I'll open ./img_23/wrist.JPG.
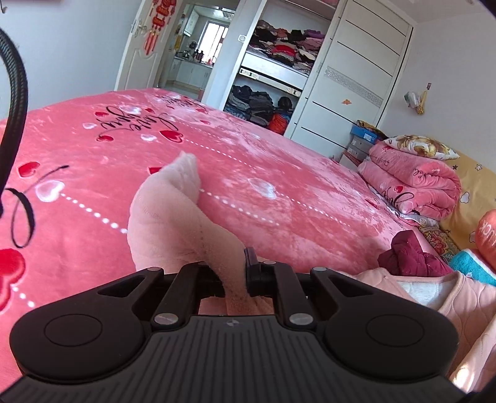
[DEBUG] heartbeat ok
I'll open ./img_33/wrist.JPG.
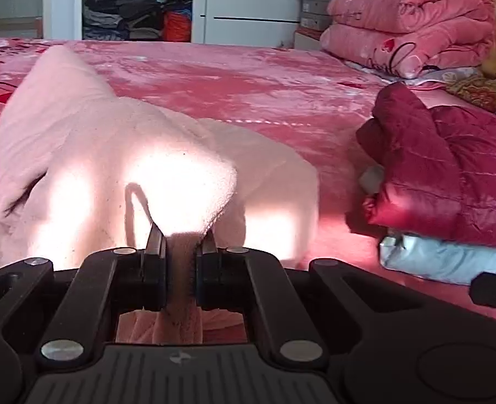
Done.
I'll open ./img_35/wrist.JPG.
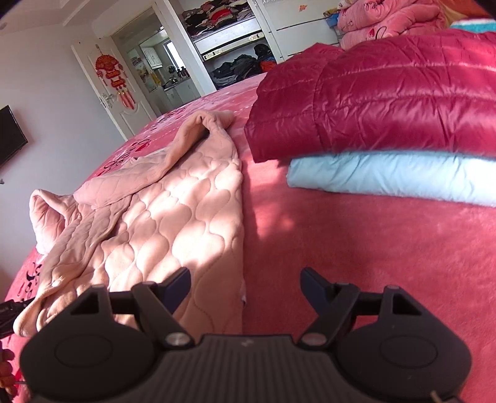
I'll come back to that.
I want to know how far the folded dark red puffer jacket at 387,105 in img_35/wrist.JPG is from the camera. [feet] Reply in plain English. Roughly 0.4 ft from the viewpoint.
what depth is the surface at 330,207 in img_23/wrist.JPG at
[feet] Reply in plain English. The surface at 330,207 in img_23/wrist.JPG sits about 2.1 ft away.
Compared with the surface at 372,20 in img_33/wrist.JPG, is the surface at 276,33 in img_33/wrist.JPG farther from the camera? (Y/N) Y.
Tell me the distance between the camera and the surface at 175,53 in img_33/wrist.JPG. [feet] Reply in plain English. About 3.9 ft from the camera.
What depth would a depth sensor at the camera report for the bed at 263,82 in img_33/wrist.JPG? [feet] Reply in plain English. About 3.1 ft.
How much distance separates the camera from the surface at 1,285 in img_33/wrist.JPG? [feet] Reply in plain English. I'd say 0.3 ft.
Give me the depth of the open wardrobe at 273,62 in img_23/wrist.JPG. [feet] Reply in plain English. Maybe 6.7 ft.
